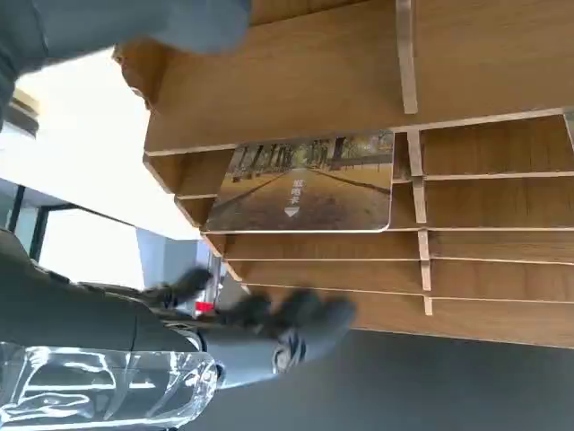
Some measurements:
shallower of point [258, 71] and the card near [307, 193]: card near [307, 193]
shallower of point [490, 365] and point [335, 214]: point [335, 214]
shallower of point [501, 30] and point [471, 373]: point [501, 30]
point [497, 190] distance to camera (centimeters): 15.0
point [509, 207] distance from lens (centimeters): 14.7
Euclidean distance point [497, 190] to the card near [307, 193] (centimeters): 8.0
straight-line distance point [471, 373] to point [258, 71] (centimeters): 22.2
